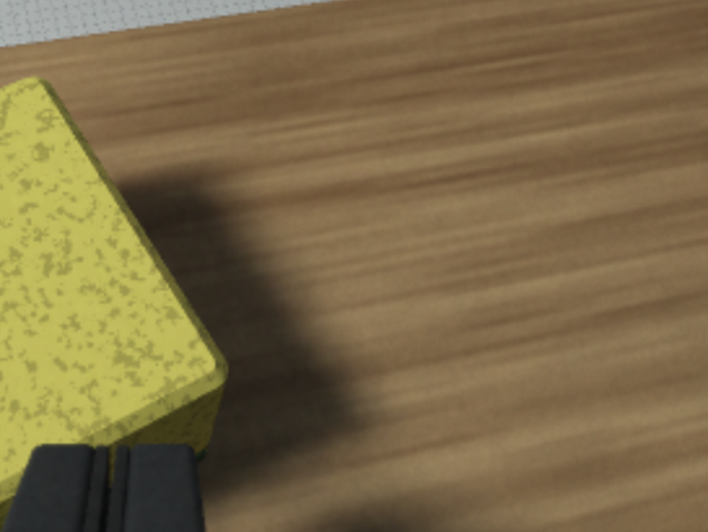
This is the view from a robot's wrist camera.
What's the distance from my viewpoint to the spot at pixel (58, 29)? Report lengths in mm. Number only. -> 1125
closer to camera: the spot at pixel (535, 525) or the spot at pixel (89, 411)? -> spot at pixel (89, 411)
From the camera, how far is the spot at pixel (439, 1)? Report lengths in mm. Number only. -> 249
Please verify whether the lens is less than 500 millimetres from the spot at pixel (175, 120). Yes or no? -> Yes.
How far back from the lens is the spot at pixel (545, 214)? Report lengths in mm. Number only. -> 226
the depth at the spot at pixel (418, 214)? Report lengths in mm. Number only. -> 219
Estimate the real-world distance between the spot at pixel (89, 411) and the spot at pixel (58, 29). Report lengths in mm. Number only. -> 1066
